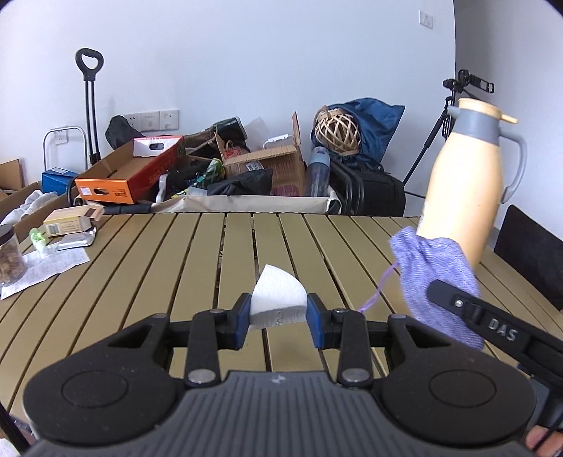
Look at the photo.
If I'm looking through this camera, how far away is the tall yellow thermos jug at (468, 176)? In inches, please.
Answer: 12.5 inches.
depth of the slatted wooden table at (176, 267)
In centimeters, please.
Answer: Maybe 39.7 centimeters.
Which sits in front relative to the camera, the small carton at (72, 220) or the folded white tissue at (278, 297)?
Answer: The nearer one is the folded white tissue.
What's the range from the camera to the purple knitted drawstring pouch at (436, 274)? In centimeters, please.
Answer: The depth is 18.8 centimeters.
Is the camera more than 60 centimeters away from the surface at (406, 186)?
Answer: Yep.
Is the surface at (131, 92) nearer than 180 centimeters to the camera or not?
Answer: Yep.
